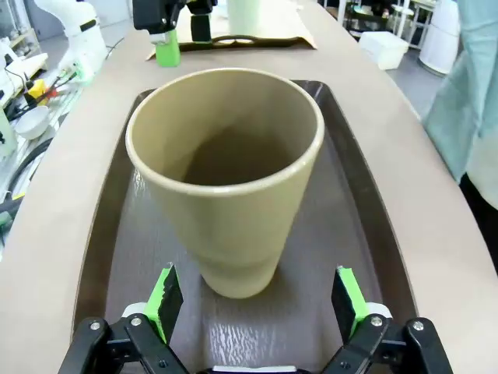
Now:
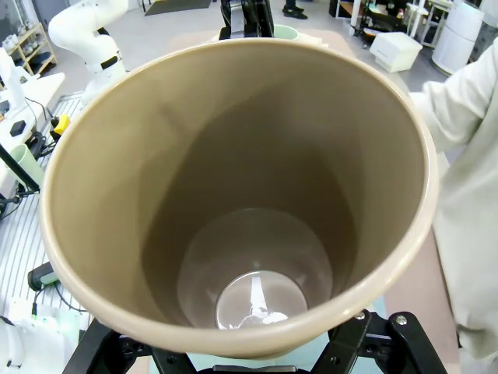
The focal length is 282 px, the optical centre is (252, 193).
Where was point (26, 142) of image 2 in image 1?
[3, 108]
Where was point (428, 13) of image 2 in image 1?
[413, 14]
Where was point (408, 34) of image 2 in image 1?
[395, 34]
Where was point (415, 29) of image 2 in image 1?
[401, 28]
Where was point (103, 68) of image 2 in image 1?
[82, 30]
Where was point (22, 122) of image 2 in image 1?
[1, 92]
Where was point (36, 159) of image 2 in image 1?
[9, 121]
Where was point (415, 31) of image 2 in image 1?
[401, 32]
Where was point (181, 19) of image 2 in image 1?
hidden
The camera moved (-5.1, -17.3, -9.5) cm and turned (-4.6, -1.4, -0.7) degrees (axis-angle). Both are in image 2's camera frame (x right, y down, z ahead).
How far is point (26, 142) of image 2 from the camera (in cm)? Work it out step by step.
Match in image 1: (3, 108)
Lens distortion: too large to triangulate
Depth by eye ≈ 75.4 cm
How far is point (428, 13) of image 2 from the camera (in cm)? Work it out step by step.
Match in image 1: (413, 14)
Lens distortion: too large to triangulate
Depth by eye ≈ 214.2 cm
